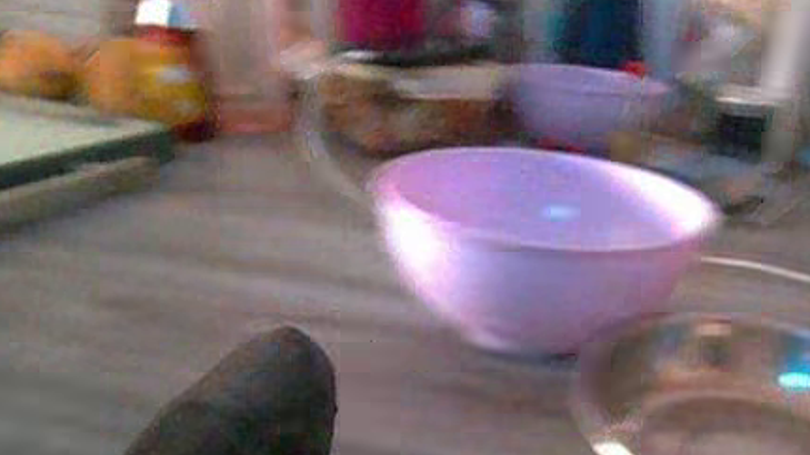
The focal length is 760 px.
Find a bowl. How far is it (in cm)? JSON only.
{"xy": [534, 249], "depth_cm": 27.2}
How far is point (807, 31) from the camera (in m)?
0.62
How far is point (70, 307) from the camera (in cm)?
34.5
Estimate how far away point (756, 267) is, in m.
0.48
